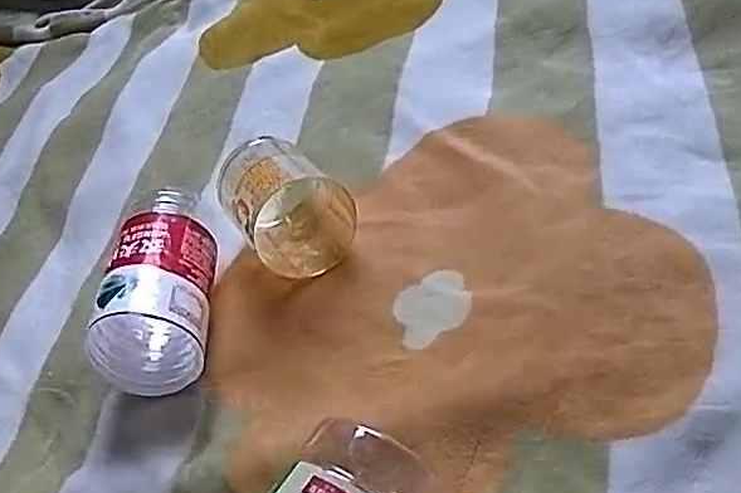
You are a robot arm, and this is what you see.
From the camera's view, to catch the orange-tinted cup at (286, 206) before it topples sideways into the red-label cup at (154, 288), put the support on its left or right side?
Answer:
left
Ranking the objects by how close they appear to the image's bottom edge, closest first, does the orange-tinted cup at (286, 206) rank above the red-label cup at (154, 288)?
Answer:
no
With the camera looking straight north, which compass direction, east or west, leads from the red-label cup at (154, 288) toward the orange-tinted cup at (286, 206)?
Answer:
east
